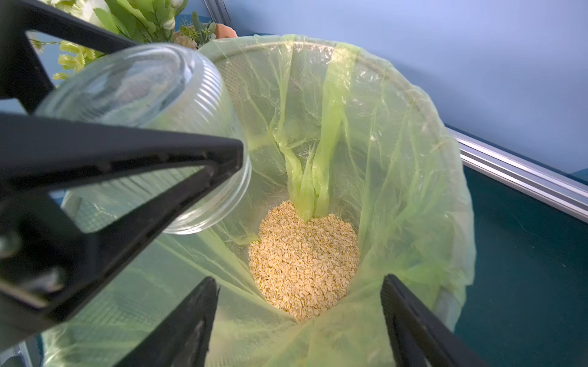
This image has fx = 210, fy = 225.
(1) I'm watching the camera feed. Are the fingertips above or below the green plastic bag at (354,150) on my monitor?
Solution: below
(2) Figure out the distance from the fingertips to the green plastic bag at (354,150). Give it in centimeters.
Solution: 17.4
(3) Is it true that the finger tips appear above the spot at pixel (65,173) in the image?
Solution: no
